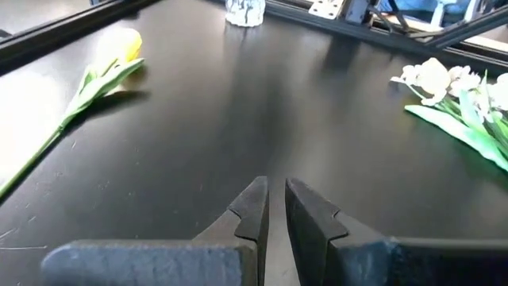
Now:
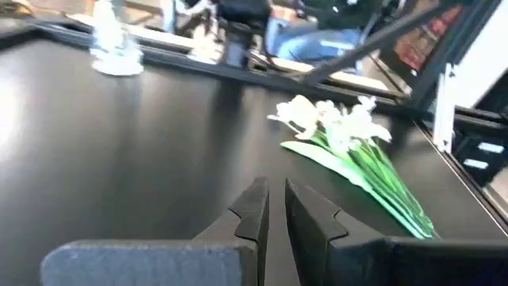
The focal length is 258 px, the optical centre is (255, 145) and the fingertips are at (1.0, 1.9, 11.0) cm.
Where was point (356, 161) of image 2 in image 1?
[493, 134]
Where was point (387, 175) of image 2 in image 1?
out of view
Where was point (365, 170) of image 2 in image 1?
[503, 144]
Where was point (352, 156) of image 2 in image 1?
[488, 128]
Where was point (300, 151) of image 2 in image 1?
[425, 117]
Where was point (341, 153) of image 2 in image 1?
[475, 124]
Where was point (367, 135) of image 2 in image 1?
out of view
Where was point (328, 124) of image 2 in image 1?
[462, 92]
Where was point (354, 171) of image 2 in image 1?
[488, 145]
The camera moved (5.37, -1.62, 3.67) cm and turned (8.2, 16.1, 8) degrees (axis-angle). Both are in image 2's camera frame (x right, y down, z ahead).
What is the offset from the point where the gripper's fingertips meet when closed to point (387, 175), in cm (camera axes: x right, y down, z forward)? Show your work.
Match in image 1: out of view, so can't triangulate
Estimated depth: about 29.3 cm
Right of the camera = (x - centre x) * depth / focal length = (387 - 255) * 29.3 / 258 = 15.0 cm
Down from the camera = (y - centre y) * depth / focal length = (175 - 145) * 29.3 / 258 = 3.4 cm
From the fingertips = (right, down, depth) - fingertips = (15.0, 3.4, 29.3) - (1.0, 1.9, 11.0) = (14.0, 1.5, 18.3) cm
Is that point where the fingertips would close? no
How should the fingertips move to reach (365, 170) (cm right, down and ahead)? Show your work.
Match in image 1: (503, 144)
Lens distortion: small, but the parallax is too slight for a reliable depth
Estimated depth: about 30.4 cm
Right of the camera = (x - centre x) * depth / focal length = (365 - 255) * 30.4 / 258 = 13.0 cm
Down from the camera = (y - centre y) * depth / focal length = (170 - 145) * 30.4 / 258 = 2.9 cm
From the fingertips = (right, down, depth) - fingertips = (13.0, 2.9, 30.4) - (1.0, 1.9, 11.0) = (12.0, 1.0, 19.4) cm
Is that point where the fingertips would close? no
